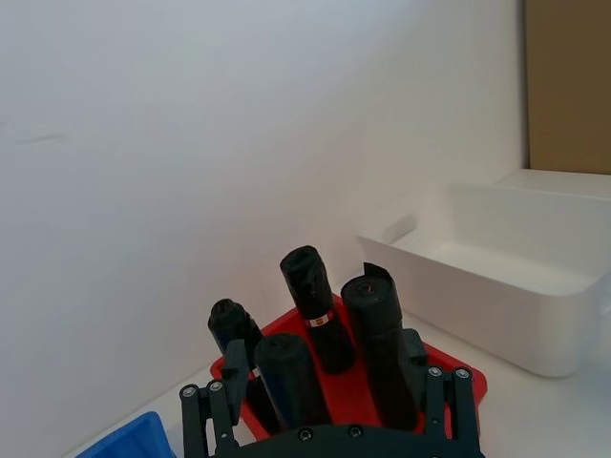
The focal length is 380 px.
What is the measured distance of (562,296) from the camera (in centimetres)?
31.2

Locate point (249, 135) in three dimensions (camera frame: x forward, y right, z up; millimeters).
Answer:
(502, -77, 118)

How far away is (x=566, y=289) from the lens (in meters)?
0.474

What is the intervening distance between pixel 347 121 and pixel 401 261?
0.798 ft

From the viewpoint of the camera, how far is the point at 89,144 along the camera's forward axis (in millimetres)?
406

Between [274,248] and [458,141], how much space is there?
0.435m

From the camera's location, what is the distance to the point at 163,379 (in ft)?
1.647

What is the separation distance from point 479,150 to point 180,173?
0.606m

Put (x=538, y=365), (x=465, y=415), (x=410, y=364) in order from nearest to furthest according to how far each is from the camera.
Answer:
(x=465, y=415), (x=410, y=364), (x=538, y=365)

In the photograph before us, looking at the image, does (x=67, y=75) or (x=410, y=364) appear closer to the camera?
(x=410, y=364)

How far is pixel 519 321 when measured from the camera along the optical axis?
357 millimetres

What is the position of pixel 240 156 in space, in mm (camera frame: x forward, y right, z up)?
(500, -89, 89)

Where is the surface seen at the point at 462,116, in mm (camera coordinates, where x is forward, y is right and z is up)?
(727, 302, 208)

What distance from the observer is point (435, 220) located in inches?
24.40

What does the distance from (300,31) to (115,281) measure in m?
0.404

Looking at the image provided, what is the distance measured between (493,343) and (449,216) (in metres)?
0.255

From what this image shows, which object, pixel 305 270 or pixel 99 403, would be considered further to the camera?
pixel 99 403

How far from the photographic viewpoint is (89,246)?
423 mm

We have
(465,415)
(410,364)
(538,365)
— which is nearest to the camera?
(465,415)

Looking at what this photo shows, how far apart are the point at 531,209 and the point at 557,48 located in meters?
0.433

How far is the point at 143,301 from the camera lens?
1.531 ft

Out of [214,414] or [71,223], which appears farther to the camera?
[71,223]

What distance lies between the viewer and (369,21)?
571 millimetres
